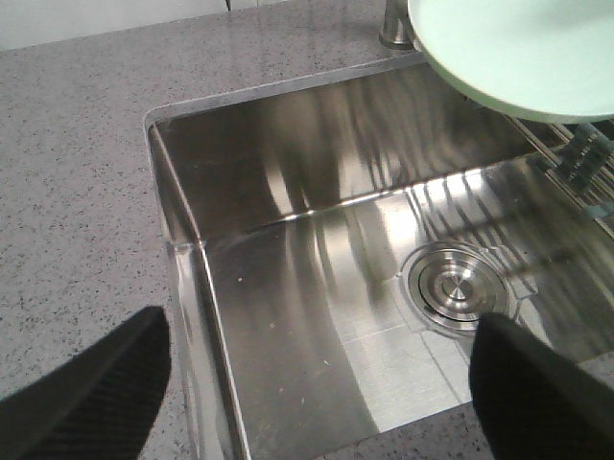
I need the actual distance from the point at (x=172, y=113) to the point at (x=229, y=134), not the on-screen one.
(A) 7 centimeters
(B) 3 centimeters
(C) 13 centimeters
(A) 7 centimeters
Give the 3D distance separating the point at (x=584, y=114) and the point at (x=18, y=290).
(A) 39 centimeters
(B) 76 centimeters
(A) 39 centimeters
Let me know the depth of the point at (x=76, y=435).
(A) 7 centimeters
(B) 4 centimeters
(A) 7 centimeters
